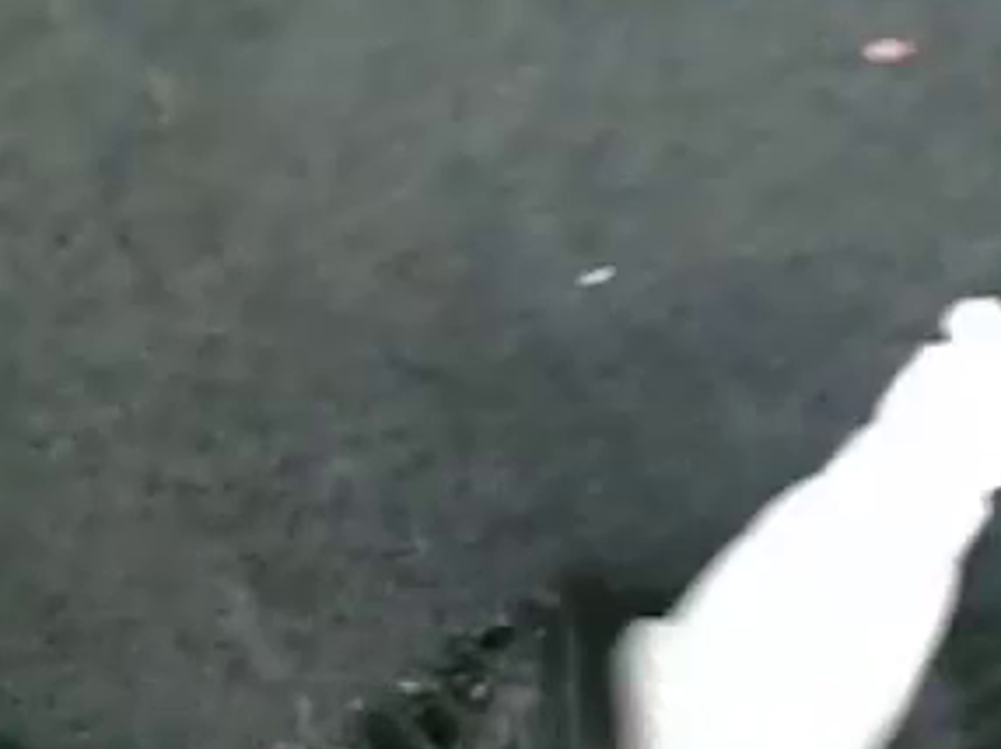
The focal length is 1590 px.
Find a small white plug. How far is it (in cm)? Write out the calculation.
Pixel: (764, 694)
Endpoints: (690, 590), (911, 695)
Apparent span = √((911 − 690)² + (695 − 590)²) = 245 px
True span ≈ 1.8 cm
Distance = focal length × true span ÷ apparent span = 1590 × 1.8 ÷ 245 = 11.7 cm
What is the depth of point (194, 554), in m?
0.121
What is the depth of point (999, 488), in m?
0.116
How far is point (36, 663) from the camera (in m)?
0.126
